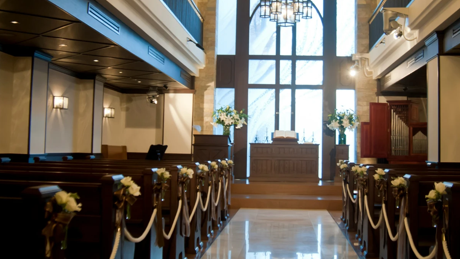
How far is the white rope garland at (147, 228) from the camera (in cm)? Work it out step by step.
Edge pixels: (122, 229), (156, 215)
Real size ~ 24.5 cm
Apparent size = sqrt((156 - 122)**2 + (229 - 215)**2) = 37 px
Focal length ~ 560 px
Depth = focal length * real size / apparent size = 560 * 24.5 / 37 = 370.8 cm
